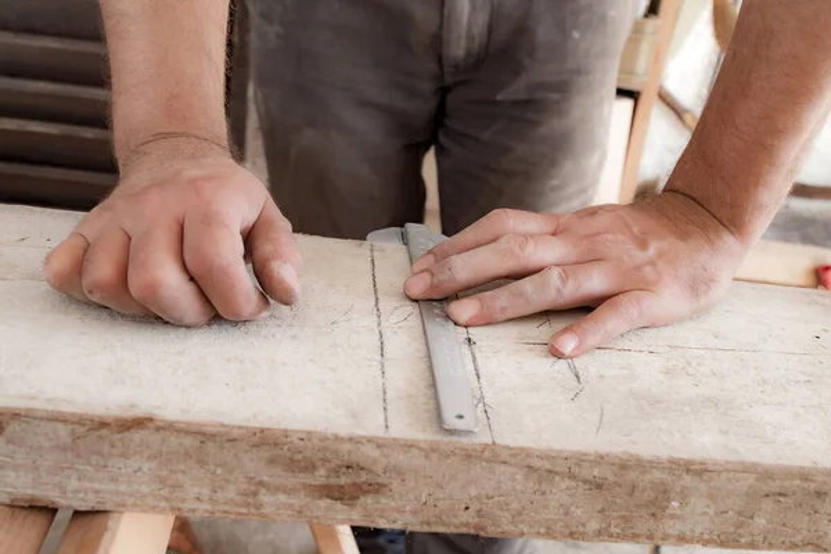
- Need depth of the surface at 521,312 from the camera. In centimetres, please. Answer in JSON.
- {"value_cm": 62.9}
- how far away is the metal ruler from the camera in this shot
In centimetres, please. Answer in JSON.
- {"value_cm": 60.8}
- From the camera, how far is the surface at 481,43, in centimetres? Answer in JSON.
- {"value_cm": 81.6}
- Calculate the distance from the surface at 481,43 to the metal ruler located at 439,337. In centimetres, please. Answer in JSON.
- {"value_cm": 29.2}
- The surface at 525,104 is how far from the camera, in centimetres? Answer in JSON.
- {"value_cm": 85.3}
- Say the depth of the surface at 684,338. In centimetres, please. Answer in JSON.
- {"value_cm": 64.4}
